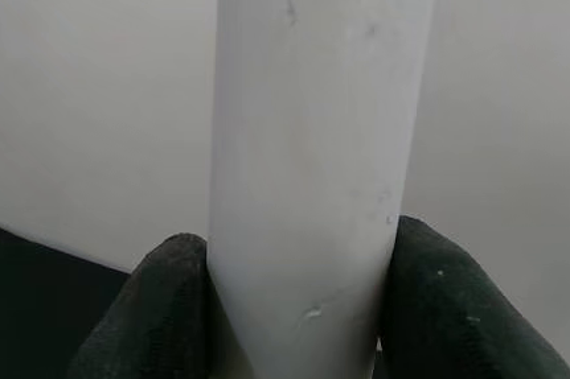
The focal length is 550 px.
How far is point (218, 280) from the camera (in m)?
0.081
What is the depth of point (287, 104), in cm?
6.9
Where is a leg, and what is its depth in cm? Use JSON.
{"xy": [315, 101], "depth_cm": 6.8}
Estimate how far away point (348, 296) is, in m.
0.077
